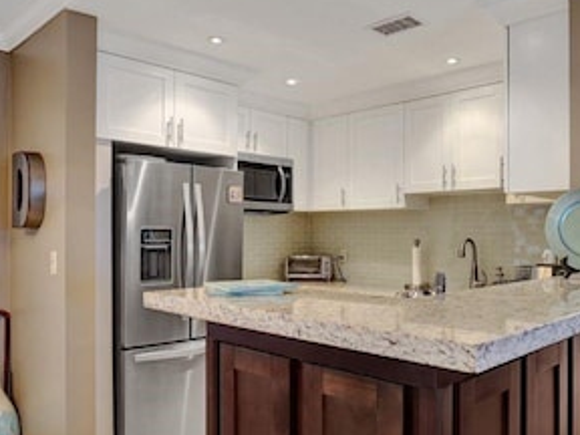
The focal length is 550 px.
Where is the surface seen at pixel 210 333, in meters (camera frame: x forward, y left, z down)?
(1.56, 0.22, 0.33)

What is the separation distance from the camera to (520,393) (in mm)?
1257

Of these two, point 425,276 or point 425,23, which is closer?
point 425,23

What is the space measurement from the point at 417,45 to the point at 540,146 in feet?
3.62

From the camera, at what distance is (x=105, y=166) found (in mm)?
3092

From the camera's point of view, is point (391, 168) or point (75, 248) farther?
point (391, 168)

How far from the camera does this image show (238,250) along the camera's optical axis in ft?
11.7

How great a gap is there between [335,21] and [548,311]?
2075 millimetres

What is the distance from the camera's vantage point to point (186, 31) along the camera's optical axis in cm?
304

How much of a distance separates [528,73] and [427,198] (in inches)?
74.3

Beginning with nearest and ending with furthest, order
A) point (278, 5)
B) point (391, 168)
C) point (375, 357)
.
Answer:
point (375, 357), point (278, 5), point (391, 168)

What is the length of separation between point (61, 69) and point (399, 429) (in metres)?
2.54

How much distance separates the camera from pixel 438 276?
3951 mm

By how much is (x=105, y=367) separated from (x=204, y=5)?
75.1 inches

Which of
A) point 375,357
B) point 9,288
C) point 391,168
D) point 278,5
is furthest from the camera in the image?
point 391,168

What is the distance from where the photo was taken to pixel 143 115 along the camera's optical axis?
324 cm

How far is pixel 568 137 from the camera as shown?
2261mm

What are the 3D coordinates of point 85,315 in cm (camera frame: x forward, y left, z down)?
(288, 102, 50)

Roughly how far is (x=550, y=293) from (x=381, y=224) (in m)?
2.98

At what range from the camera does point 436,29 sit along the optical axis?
2.91 meters

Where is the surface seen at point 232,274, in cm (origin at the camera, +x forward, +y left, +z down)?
(348, 34, 36)

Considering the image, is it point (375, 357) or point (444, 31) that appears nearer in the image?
point (375, 357)

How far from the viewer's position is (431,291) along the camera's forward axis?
396cm
